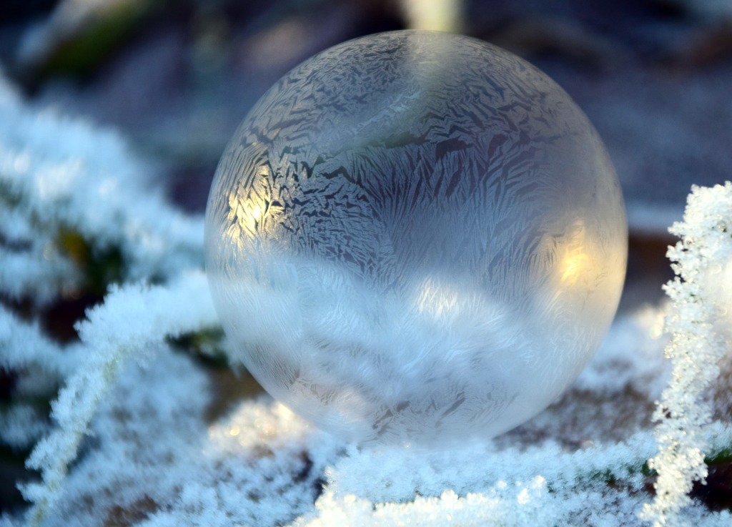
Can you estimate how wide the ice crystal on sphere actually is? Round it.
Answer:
0.04m
